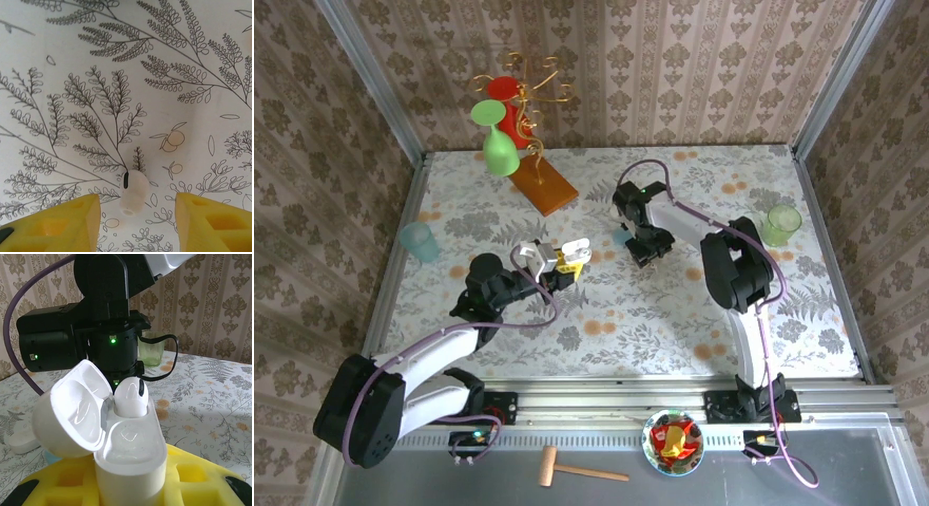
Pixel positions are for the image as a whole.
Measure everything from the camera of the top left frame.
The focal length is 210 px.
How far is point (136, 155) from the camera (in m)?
0.110
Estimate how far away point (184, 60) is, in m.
0.091
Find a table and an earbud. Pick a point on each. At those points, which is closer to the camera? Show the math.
Table: pixel (43, 59), depth ≈ 8.3 cm
Earbud: pixel (133, 191), depth ≈ 11.2 cm
Compare the depths: 8.3 < 11.2
Closer: table
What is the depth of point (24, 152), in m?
0.100
